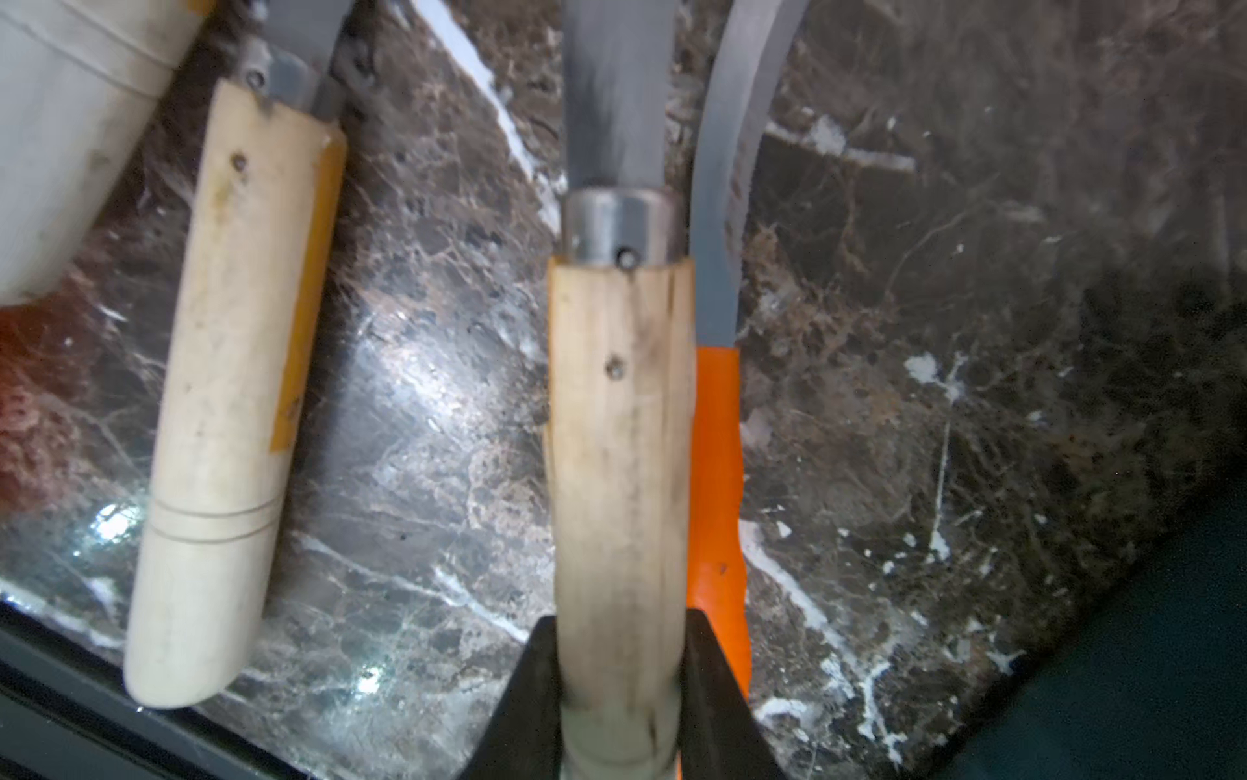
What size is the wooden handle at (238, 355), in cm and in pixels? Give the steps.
Real span: about 12.4 cm
Endpoints: (177, 706), (282, 106)
Span in the image = sqrt((282 - 177)^2 + (706 - 106)^2) = 609 px
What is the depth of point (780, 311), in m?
0.11
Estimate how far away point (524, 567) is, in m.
0.13
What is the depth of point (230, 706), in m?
0.13
